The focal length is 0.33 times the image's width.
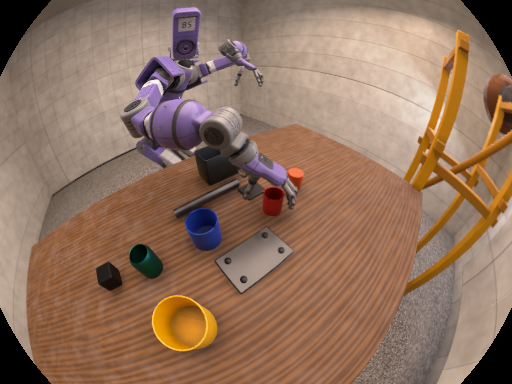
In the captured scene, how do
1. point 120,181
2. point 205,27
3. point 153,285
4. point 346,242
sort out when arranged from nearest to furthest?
point 153,285, point 346,242, point 120,181, point 205,27

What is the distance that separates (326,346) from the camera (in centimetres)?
20.8

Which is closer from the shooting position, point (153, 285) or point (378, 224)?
point (153, 285)

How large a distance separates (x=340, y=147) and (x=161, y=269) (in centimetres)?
94.3

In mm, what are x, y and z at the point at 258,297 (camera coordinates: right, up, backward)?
(5, -213, -296)

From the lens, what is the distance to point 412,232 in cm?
39.7

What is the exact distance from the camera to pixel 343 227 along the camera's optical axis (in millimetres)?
430

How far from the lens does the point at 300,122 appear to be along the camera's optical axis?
2524 mm

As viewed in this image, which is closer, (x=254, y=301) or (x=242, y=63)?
(x=254, y=301)

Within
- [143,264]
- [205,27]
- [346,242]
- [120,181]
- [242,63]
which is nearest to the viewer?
[143,264]

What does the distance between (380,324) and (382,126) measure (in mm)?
2139

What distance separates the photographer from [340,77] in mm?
1650

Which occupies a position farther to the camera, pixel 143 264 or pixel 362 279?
pixel 362 279

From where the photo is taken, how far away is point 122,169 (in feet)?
6.25

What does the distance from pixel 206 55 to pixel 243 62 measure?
2.67 m

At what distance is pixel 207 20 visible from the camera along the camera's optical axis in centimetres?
180.9

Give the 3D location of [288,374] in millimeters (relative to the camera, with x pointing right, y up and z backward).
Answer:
(58, -327, -171)

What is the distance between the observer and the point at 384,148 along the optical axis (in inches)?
64.96

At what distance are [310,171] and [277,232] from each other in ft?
1.05

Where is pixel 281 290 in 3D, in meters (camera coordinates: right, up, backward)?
(0.053, -0.204, -0.308)

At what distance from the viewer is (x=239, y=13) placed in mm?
1993

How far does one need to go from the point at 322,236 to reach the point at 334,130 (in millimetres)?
2199

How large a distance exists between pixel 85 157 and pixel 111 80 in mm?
1336
